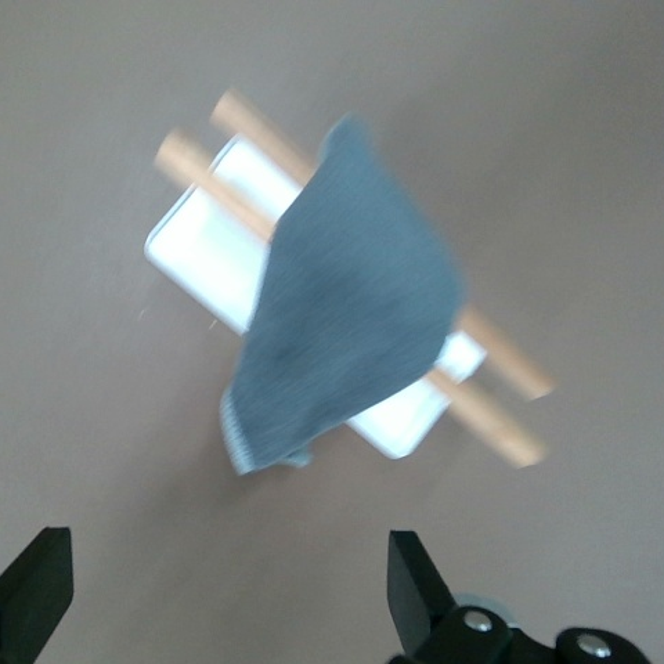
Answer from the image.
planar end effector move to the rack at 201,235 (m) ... left: 0.036 and up: 0.114
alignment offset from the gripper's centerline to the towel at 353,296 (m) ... right: 0.047 and up: 0.074
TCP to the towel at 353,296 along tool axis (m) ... 0.074
